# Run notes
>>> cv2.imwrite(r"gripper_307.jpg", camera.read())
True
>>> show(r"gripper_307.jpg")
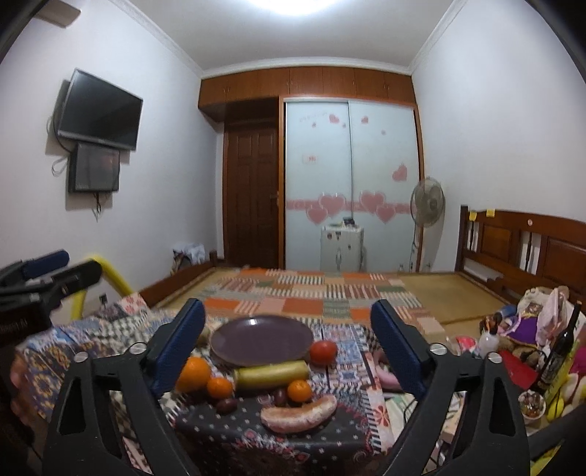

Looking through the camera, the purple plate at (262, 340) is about 41 cm away.
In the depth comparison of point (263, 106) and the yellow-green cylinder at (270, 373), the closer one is the yellow-green cylinder at (270, 373).
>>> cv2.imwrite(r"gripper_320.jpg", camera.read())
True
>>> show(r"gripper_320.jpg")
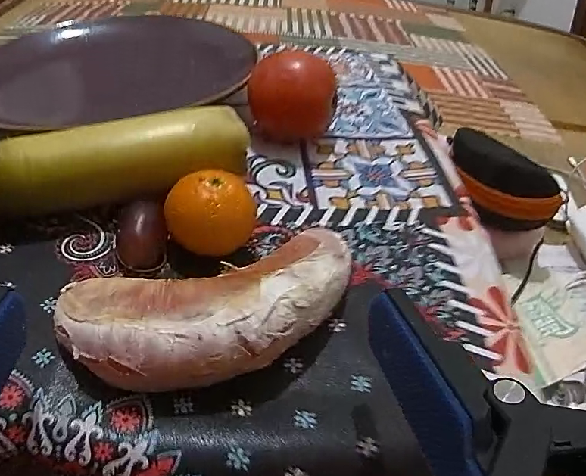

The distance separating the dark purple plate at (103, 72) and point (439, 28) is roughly 105 cm.
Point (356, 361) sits 15 cm from the camera.
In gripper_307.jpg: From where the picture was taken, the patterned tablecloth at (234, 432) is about 20 cm away.
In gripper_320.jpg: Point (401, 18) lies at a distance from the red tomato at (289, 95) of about 105 cm.
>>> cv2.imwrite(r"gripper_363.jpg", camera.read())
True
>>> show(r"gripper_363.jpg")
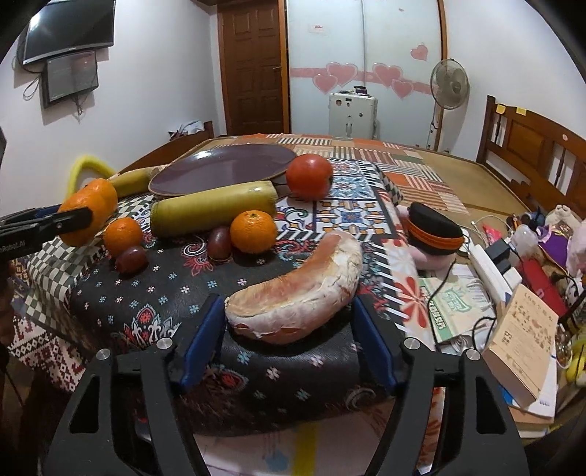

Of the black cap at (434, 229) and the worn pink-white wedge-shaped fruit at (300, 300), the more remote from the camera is the black cap.
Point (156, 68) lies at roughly 125 cm from the camera.
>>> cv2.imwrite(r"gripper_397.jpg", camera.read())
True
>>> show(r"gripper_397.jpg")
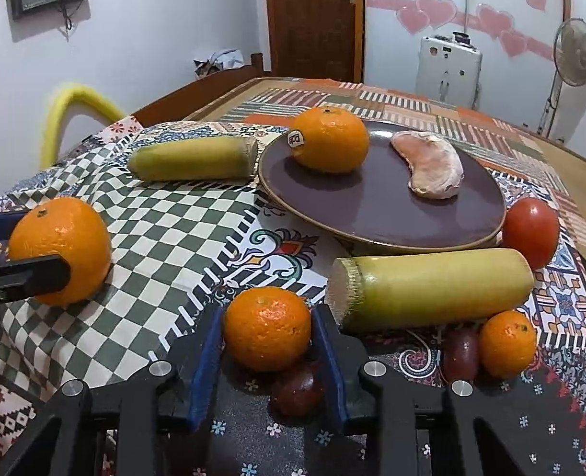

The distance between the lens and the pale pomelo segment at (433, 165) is 21 cm.
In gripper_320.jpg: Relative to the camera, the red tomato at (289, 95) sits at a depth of 22 cm.
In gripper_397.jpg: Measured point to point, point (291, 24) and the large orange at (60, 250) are 286 cm apart.
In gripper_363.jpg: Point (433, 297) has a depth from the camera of 31 cm.
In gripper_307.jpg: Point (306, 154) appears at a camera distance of 221 cm.
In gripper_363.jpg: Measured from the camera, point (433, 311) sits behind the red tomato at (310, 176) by 8 cm.
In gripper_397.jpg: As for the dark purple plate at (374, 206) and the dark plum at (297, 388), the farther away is the dark purple plate.
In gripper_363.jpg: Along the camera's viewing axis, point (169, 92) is 154 cm out.
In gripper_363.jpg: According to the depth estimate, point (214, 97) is 235 cm from the camera.
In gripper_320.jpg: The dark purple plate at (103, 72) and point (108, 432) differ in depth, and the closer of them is point (108, 432).
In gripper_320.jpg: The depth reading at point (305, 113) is 22 cm.
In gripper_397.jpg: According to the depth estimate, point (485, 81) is 148 cm from the camera.
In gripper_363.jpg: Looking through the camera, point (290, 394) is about 9 cm away.
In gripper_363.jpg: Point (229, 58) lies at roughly 202 cm from the camera.
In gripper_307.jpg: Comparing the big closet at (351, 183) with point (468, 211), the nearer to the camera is point (468, 211).
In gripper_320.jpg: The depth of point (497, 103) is 77 cm.
